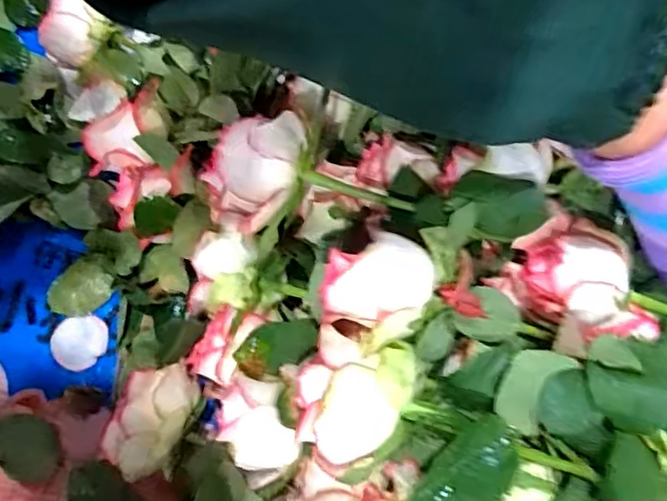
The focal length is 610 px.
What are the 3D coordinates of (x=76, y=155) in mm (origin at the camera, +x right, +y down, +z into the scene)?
(-179, -66, 425)

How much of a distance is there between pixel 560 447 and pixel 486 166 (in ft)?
0.456

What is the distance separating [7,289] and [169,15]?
290mm

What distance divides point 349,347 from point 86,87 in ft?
0.924

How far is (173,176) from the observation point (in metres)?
0.378

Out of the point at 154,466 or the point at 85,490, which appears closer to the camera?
the point at 154,466

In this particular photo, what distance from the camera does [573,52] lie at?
17.7 cm

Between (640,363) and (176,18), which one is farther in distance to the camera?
(640,363)

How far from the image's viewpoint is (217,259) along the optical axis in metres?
0.341

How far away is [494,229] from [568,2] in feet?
0.465

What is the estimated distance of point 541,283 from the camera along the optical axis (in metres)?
0.295

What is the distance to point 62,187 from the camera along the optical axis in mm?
415

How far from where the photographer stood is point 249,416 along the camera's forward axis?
30.2cm

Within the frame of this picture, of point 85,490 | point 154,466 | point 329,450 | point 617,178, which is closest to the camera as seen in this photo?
point 617,178

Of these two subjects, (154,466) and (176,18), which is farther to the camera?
(154,466)

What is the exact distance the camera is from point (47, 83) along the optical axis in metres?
0.431

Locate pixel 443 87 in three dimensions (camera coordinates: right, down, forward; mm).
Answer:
(36, -53, 199)

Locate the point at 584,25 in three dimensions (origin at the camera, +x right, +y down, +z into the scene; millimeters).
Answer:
(71, -63, 172)

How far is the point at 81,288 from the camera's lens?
404 millimetres

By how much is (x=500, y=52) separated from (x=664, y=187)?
0.092 meters

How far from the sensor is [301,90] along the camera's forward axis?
15.02 inches

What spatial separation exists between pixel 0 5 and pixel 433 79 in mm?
392

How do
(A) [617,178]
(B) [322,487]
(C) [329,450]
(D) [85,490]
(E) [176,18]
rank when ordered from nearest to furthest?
(E) [176,18]
(A) [617,178]
(C) [329,450]
(B) [322,487]
(D) [85,490]
